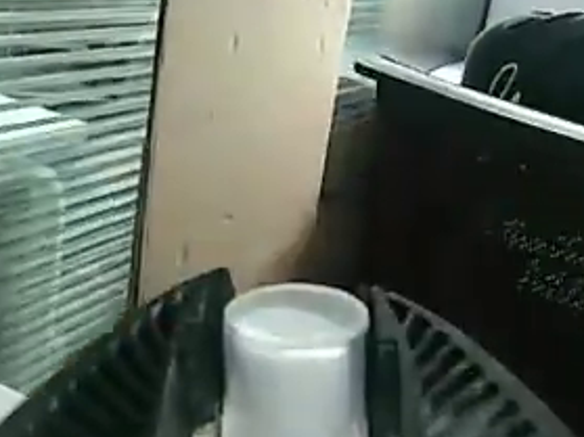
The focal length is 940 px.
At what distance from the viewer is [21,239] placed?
103.6 cm

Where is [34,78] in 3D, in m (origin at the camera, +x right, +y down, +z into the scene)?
(-0.268, -0.147, 0.990)

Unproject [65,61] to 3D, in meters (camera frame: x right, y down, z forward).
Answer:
(-0.243, -0.169, 1.018)

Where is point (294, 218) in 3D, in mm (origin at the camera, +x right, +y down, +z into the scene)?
(3, 0, 1489)

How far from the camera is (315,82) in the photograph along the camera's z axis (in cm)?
140.1

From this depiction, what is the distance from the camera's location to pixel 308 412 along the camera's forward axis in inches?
5.07

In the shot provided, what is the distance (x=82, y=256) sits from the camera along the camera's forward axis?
1.121m

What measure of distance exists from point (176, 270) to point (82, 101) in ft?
0.926

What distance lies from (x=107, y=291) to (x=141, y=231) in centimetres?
8.6

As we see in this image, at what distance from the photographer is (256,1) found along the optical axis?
3.899 ft

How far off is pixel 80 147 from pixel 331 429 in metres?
0.974

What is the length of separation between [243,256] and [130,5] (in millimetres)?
443

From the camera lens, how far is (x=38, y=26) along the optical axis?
979mm

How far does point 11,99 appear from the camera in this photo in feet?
3.198

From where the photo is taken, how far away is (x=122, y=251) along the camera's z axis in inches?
46.15

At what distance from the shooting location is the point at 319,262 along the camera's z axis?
1.637 meters

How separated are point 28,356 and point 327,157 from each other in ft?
2.013
